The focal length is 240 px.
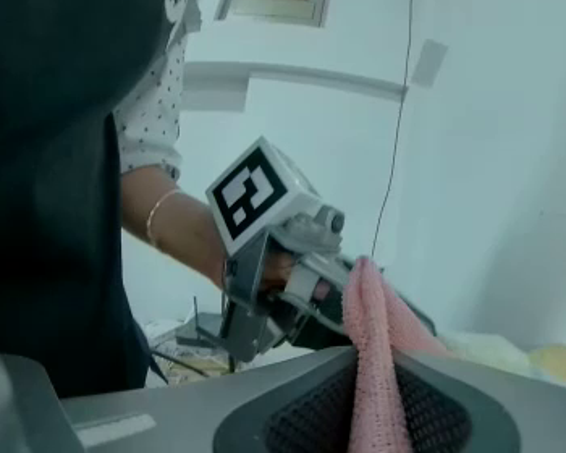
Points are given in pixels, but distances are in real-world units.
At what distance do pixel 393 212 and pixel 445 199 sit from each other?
29.6cm

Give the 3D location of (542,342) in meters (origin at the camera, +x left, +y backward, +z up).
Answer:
(-0.496, -0.276, -0.249)

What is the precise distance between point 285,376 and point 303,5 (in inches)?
51.06

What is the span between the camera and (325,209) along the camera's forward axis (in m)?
0.204

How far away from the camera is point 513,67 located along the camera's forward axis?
0.364m

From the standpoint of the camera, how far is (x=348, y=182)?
97.8 cm

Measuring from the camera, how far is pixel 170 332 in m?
1.005

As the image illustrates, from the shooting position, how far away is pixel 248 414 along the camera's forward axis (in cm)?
5.4

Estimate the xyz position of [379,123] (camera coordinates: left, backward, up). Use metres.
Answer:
(-0.382, -0.926, 0.442)

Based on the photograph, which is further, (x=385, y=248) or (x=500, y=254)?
(x=385, y=248)

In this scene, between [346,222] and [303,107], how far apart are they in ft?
1.676

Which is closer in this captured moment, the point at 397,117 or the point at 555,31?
the point at 555,31

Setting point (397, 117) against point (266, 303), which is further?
point (397, 117)

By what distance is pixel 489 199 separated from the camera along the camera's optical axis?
1.568ft

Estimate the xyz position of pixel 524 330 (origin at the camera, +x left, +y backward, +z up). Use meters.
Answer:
(-0.500, -0.329, -0.241)

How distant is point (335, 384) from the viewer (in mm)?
75

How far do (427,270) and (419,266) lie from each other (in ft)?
0.175

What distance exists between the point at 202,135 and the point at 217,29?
44.8 cm

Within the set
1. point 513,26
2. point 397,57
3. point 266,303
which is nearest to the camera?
point 266,303

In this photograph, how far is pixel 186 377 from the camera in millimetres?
949

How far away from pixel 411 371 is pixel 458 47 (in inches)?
40.94

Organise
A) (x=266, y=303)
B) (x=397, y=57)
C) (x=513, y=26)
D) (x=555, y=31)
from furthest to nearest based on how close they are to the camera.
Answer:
(x=397, y=57) > (x=513, y=26) > (x=555, y=31) > (x=266, y=303)

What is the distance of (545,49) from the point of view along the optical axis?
25.6cm
